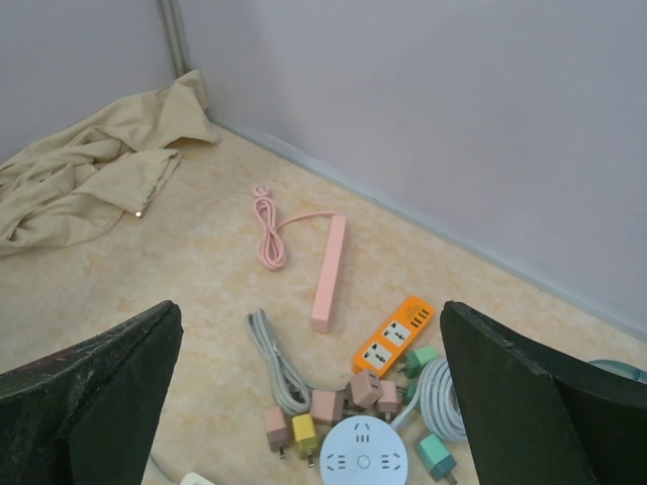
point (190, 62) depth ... 1.020 m
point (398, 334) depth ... 0.660 m
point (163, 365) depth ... 0.129 m
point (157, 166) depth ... 0.919 m
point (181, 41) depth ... 0.987 m
